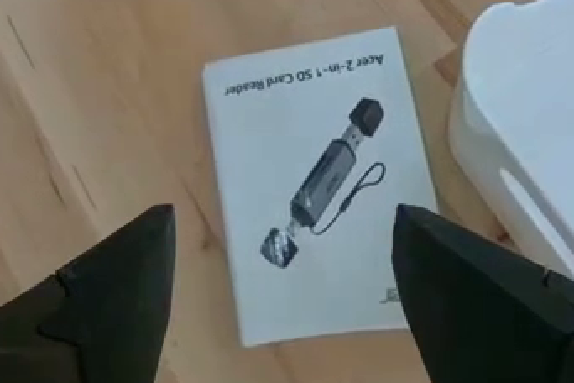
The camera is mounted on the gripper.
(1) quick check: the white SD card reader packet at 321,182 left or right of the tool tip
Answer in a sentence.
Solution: With respect to the fingers, the white SD card reader packet at 321,182 is located on the right.
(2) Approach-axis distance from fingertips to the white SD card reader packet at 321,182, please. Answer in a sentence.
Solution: The forward offset of the white SD card reader packet at 321,182 from the gripper's fingertips along the approach axis is 4.1 in.
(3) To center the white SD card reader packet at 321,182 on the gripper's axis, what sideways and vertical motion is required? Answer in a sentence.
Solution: Aligning the claw with the white SD card reader packet at 321,182 in the gripper's own frame takes 0.8 in right and 1.4 in down.
